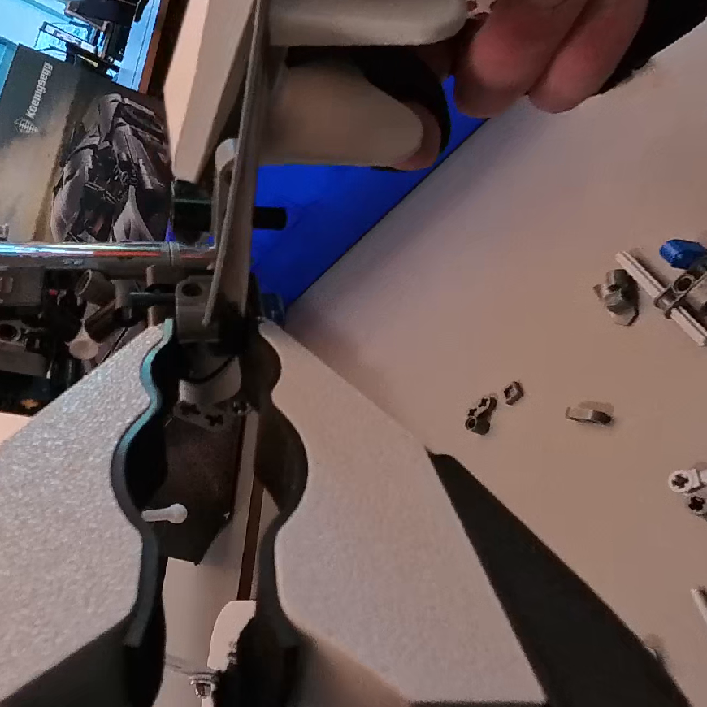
### How much further from the lens than the point at (396, 548) is the point at (241, 0)? Tell me briefly.
Close to 59 millimetres.

### Taking depth into account, what's the distance between the point at (396, 548) and the point at (268, 505)? Tell me briefly.
Somewhere around 400 millimetres.

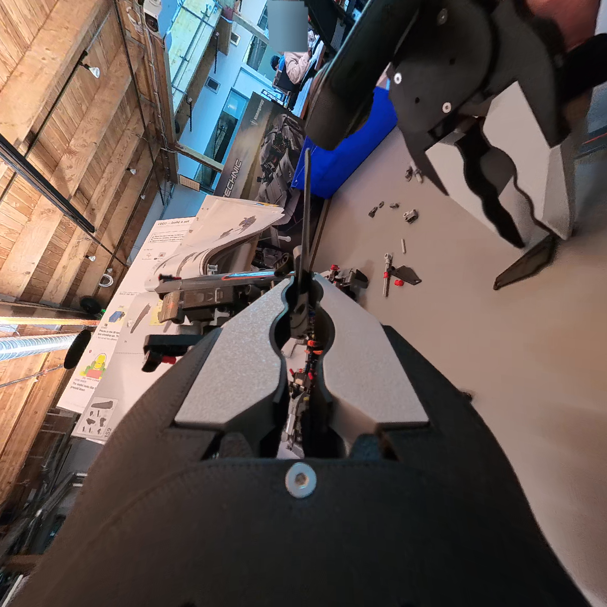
### Taking depth into account, what's the distance between the point at (252, 413) and the point at (568, 539)? Tell me briefly.
Somewhere around 187 millimetres.

